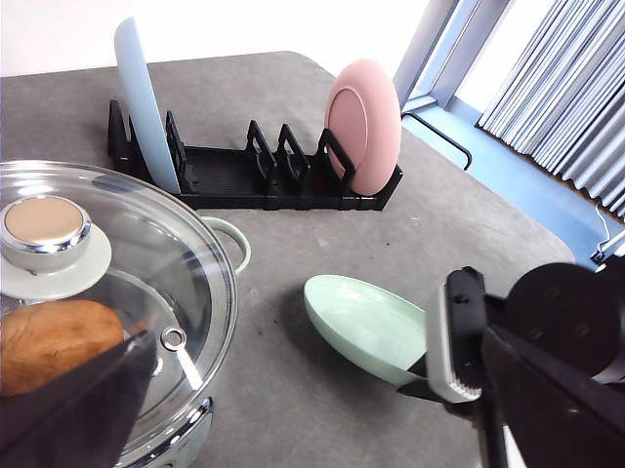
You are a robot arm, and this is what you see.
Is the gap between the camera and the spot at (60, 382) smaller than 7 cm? No.
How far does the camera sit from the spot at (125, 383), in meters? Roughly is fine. 0.10 m from the camera.
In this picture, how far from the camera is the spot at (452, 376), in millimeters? It's about 237 mm away.
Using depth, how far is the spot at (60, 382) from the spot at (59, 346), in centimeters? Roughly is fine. Somewhere around 25 cm.
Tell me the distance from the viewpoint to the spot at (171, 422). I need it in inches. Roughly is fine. 10 in, roughly.
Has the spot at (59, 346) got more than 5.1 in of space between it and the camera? Yes.
